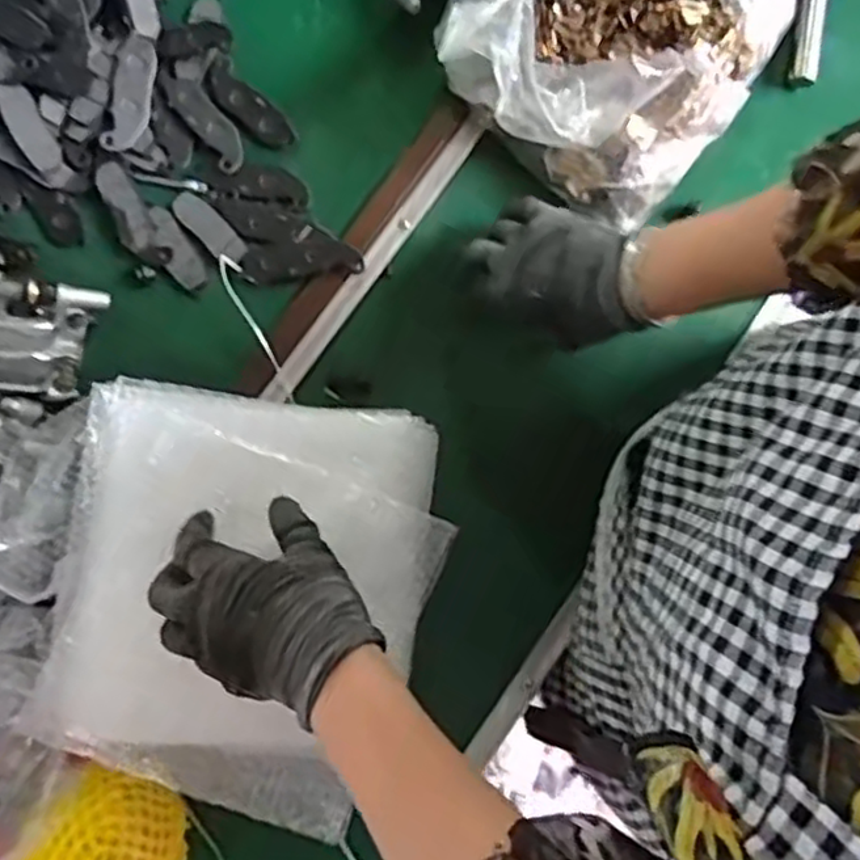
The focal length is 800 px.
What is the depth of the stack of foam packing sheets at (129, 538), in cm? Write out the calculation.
Endpoints: (402, 411), (264, 824)
Physical span ≈ 26.7 cm
Span in the image = √((402 − 264)² + (824 − 411)²) = 435 px
Distance = focal length × physical span / span in the image = 800 × 26.7 / 435 = 49.1 cm
